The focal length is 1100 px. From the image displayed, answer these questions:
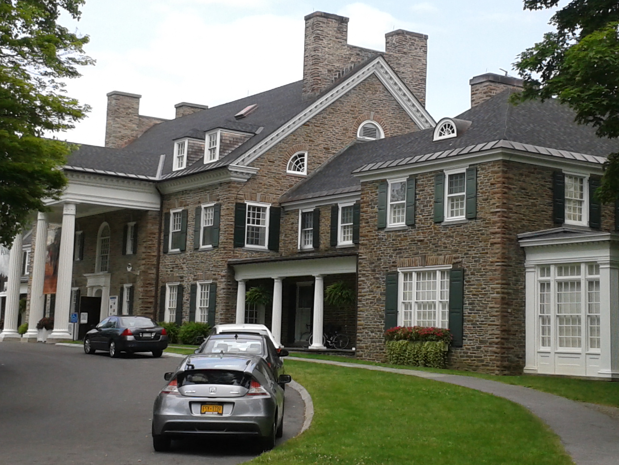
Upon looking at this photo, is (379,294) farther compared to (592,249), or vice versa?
(379,294)

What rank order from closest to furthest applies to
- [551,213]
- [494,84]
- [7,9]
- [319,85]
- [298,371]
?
[7,9]
[298,371]
[551,213]
[494,84]
[319,85]

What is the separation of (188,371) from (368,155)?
89.0 ft

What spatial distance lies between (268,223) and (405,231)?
35.0 feet

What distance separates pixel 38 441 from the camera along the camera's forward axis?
1511 centimetres

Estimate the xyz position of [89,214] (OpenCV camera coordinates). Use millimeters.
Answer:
(-10177, -866, 50952)

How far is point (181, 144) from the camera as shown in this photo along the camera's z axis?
47.2 metres

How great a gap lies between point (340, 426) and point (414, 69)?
108 ft

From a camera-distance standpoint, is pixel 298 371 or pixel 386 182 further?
pixel 386 182

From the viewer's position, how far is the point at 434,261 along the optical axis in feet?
106

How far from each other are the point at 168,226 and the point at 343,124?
8.60 metres

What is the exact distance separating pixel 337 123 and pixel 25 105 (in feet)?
71.7

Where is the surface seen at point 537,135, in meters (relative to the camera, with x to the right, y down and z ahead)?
(6.71, -2.84, 32.08)

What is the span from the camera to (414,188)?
33125mm

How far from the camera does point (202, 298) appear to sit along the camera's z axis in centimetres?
4346

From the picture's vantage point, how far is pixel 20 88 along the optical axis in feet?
78.2

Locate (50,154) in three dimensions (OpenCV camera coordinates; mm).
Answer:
(-6012, -1809, 25489)

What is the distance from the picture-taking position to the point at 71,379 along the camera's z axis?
26.0m

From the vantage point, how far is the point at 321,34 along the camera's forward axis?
152 ft

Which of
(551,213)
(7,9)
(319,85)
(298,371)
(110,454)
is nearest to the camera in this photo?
(110,454)

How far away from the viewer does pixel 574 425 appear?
18.1m

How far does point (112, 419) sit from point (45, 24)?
1110cm

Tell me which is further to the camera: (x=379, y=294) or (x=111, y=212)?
(x=111, y=212)
